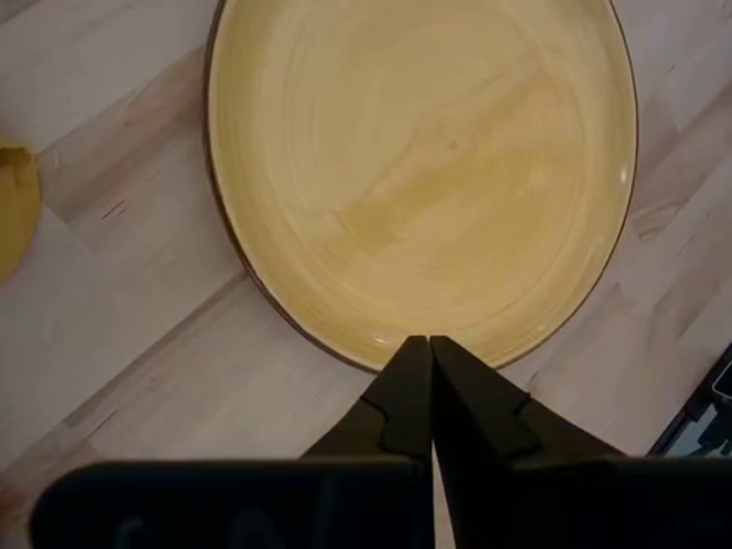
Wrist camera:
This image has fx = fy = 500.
farther from viewpoint the point at (450, 105) vs the point at (531, 375)	the point at (531, 375)
the point at (218, 345) camera distance	24.6 centimeters
straight-line distance the point at (450, 105) to the point at (343, 334)	14.3 centimeters
depth reading for the point at (542, 443)	6.2 centimeters
depth to the point at (343, 334)	25.7 centimeters
nearest to cam (the point at (421, 386)|the point at (647, 249))	the point at (421, 386)
